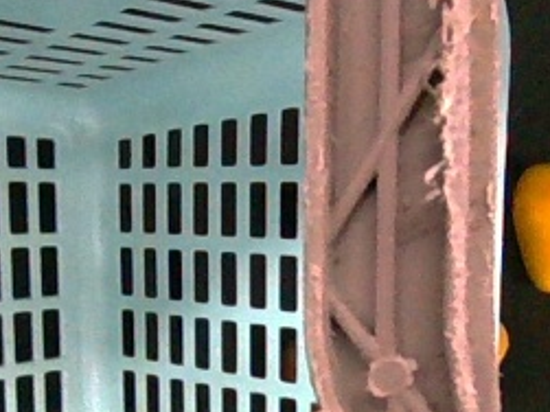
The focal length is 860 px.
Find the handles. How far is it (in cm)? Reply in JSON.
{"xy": [406, 222], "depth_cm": 7.7}
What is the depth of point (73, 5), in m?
0.246
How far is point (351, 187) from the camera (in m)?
0.077
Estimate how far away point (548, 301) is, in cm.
75.7
